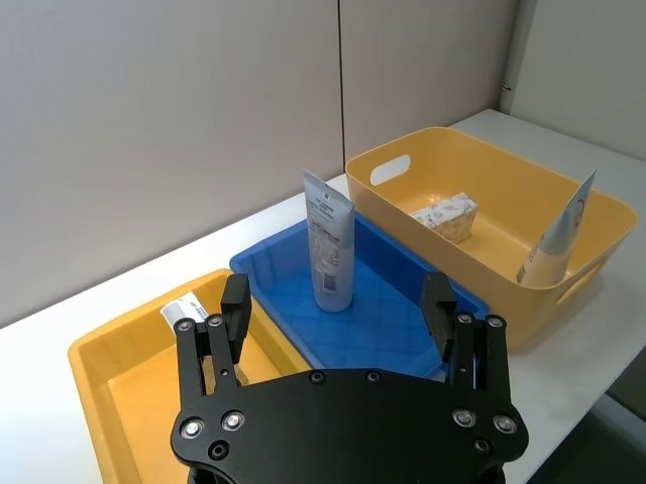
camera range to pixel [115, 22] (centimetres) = 40
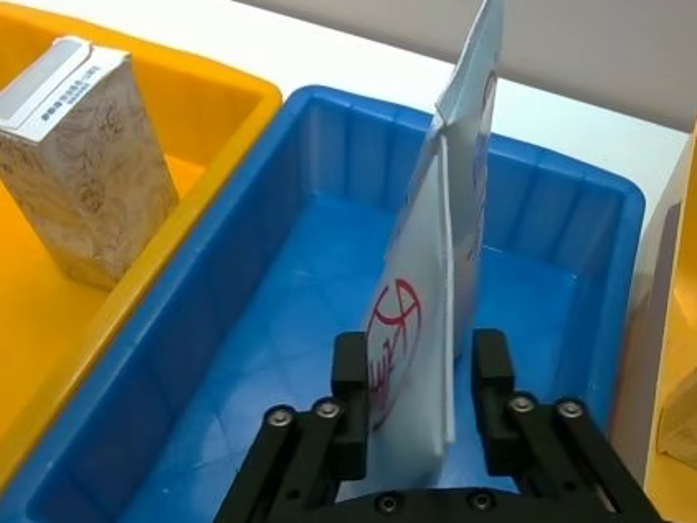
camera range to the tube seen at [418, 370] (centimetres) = 14
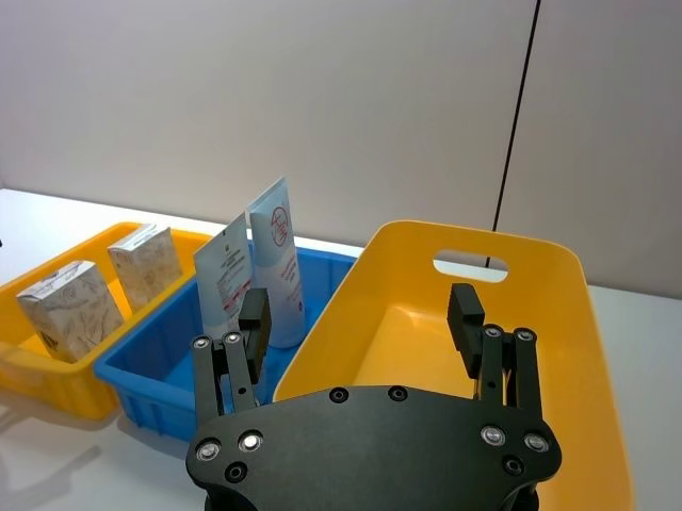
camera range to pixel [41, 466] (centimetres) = 34
